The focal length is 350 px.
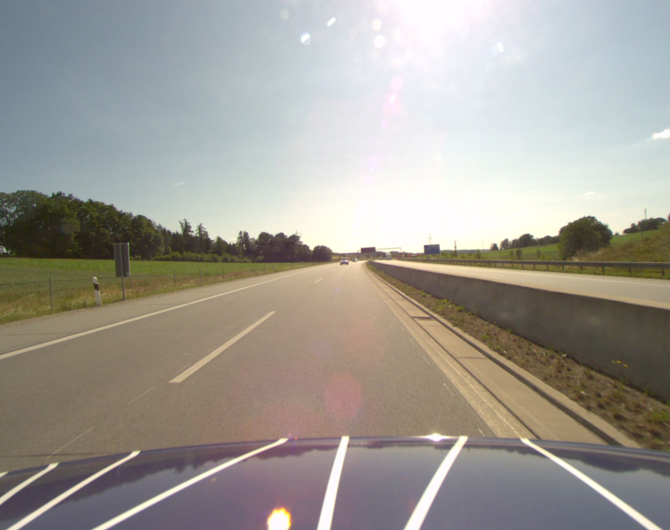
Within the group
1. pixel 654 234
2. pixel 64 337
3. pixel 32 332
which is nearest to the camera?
pixel 64 337

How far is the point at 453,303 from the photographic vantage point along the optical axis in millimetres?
10002

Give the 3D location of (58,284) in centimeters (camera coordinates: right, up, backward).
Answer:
(-2734, -195, -3552)

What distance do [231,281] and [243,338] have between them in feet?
66.8

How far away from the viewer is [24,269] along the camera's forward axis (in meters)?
60.5

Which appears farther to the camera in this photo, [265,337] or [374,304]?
[374,304]

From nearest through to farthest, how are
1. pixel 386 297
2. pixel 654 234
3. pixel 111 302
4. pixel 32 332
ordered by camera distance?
pixel 32 332 → pixel 386 297 → pixel 111 302 → pixel 654 234

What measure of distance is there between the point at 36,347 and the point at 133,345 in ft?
6.49

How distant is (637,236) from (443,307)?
26396 millimetres

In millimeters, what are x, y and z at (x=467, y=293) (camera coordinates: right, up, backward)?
(3511, -762, -9135)

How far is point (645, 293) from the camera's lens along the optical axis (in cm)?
1169

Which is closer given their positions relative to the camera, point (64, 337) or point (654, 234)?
point (64, 337)

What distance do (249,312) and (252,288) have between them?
9.46 meters

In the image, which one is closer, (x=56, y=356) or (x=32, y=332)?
(x=56, y=356)

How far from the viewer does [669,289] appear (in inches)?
501

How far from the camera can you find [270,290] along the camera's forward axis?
18.5 m

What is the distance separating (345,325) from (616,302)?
787 centimetres

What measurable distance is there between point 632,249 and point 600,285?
1608cm

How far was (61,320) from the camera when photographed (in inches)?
426

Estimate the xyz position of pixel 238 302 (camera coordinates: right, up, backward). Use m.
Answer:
(-3.76, -1.48, -13.83)

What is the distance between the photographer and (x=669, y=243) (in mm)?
22043

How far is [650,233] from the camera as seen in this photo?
25.7 meters

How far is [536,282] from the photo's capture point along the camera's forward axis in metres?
17.0
